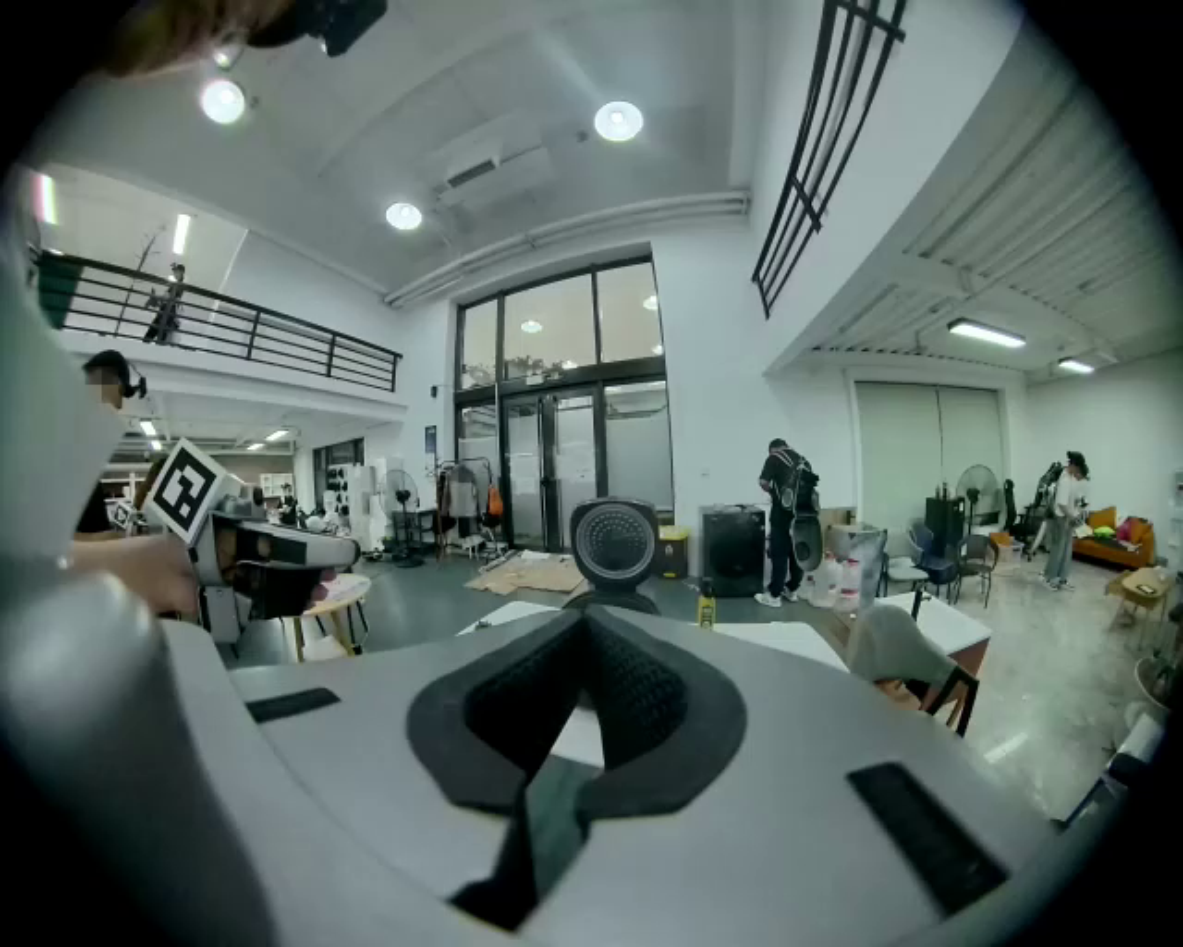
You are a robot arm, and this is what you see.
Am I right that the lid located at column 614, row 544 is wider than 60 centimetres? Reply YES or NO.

NO.

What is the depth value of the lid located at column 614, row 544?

80.6 centimetres.

